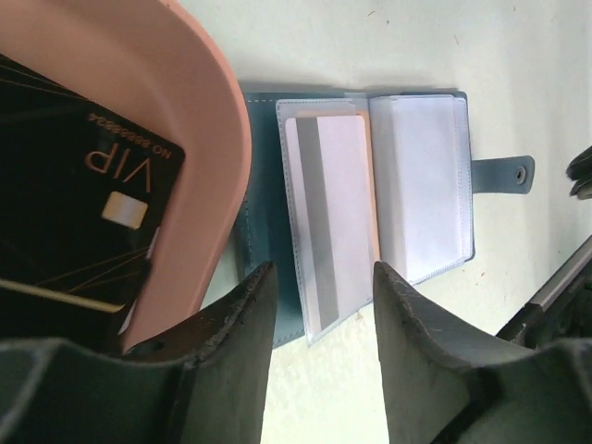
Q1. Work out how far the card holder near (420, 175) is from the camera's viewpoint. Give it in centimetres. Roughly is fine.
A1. 20 cm.

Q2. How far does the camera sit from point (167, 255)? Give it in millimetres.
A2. 130 mm.

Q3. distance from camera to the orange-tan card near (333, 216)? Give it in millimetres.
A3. 165 mm.

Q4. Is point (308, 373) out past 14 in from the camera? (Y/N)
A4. N.

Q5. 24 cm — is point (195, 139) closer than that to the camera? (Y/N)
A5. Y.

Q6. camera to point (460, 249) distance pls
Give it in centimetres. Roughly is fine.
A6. 23 cm.

